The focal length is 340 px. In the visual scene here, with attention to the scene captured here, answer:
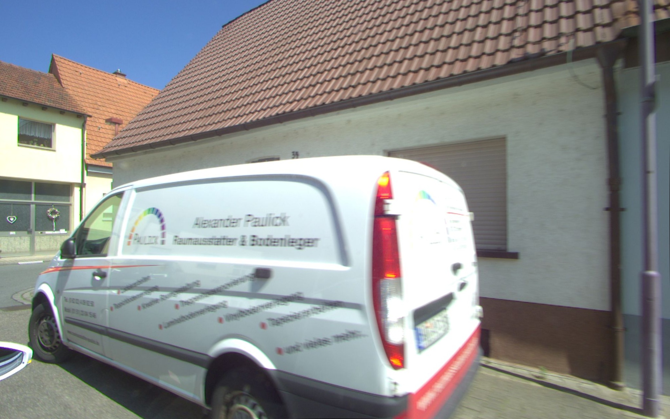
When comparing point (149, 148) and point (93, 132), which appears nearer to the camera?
point (149, 148)

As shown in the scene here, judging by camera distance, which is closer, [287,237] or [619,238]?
[287,237]

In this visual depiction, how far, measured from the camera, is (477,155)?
14.0 ft

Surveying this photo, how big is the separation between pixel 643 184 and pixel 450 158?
1.91 meters

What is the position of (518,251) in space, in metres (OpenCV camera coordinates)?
(2.07, 0.39, 3.87)

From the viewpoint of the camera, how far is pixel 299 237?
1.77 metres

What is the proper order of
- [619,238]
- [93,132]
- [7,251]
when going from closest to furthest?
[619,238], [7,251], [93,132]

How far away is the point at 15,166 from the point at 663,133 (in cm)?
2021

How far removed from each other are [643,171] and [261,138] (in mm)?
5225

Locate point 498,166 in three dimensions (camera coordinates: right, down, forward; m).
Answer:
(1.96, -0.58, 4.12)

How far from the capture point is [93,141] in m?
17.6

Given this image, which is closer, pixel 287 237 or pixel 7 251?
pixel 287 237

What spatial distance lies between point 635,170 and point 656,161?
623 mm

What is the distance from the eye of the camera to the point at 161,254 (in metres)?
2.54

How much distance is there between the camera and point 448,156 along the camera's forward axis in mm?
4447

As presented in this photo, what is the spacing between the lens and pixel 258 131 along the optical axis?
588 cm

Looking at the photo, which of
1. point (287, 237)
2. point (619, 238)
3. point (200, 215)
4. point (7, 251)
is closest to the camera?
point (287, 237)

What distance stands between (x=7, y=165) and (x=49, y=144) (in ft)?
6.33

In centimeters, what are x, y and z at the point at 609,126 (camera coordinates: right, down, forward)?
(277, -86, 346)

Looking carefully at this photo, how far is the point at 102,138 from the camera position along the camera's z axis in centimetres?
1809

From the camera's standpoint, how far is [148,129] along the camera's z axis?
343 inches

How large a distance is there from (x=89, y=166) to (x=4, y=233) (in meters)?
4.29

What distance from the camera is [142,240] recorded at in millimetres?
2710
